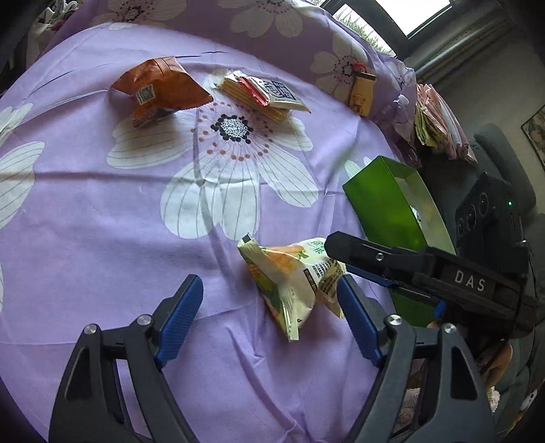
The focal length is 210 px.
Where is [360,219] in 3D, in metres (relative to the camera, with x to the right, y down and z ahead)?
(0.116, -0.005, 0.260)

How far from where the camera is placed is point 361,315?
0.261 feet

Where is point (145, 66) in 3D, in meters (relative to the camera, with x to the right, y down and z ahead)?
(-0.116, -0.143, 0.124)

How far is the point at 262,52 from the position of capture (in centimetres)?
36.6

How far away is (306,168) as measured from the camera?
246mm

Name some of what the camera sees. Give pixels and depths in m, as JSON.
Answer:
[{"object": "orange packet", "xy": [159, 89], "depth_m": 0.128}, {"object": "small yellow bottle", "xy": [362, 91], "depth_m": 0.488}, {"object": "cloth-covered table", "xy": [102, 211], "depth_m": 0.106}, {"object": "stacked white-and-red packet", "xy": [266, 93], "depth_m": 0.222}]

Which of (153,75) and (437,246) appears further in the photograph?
(437,246)

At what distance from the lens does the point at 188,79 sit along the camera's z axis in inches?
5.52

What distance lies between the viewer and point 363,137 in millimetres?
428

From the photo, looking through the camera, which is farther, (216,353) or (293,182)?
(293,182)

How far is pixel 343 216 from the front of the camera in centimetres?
24.3

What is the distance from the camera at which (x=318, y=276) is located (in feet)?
0.431

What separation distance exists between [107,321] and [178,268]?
6.0 cm

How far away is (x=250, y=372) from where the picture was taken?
4.34 inches

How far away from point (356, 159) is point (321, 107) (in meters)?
0.135

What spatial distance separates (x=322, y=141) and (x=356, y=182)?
9.2cm

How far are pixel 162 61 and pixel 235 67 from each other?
0.547 ft

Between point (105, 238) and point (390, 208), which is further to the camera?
point (390, 208)
